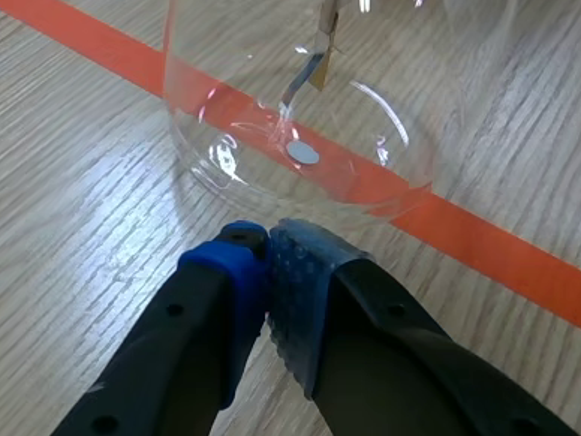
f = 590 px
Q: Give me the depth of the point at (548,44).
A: Roughly 10.2in from the viewpoint.
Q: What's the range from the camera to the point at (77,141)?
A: I'd estimate 7.8in.
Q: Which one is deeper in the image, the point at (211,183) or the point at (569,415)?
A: Probably the point at (211,183).
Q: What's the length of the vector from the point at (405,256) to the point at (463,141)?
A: That's roughly 2.3in.
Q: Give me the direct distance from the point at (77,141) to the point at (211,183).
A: I'd say 2.0in.
